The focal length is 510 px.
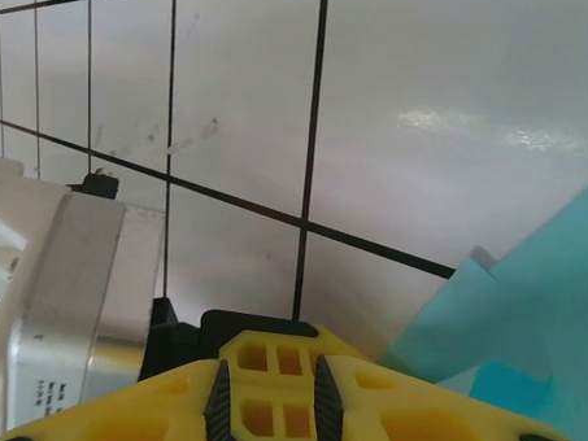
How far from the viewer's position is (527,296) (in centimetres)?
14.5

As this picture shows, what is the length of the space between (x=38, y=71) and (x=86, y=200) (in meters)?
0.336

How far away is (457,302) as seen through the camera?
0.527 feet

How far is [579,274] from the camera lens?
136 mm

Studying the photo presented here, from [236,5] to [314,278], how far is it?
0.391 feet

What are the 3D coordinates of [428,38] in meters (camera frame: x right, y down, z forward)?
(0.041, -0.055, 0.155)

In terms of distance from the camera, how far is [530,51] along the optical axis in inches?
5.36

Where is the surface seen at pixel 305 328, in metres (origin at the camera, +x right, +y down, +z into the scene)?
(0.004, 0.036, 0.176)

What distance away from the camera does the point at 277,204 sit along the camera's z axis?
21.2 cm

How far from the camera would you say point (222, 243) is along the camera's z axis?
24.2cm

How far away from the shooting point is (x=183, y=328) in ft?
0.534

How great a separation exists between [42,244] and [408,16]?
125 mm

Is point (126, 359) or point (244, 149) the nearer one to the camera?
point (126, 359)

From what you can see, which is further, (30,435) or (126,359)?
(126,359)

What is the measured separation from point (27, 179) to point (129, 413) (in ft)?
0.244

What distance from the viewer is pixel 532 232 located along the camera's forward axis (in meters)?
0.142

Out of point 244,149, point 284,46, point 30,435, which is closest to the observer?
point 30,435

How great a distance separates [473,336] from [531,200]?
45mm

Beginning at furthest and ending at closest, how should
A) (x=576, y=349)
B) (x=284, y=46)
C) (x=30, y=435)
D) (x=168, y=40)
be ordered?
(x=168, y=40) > (x=284, y=46) > (x=576, y=349) > (x=30, y=435)

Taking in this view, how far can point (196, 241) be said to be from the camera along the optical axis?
257 mm

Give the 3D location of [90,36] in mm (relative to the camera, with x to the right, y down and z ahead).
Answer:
(-131, -118, 315)

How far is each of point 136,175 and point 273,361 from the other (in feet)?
0.565
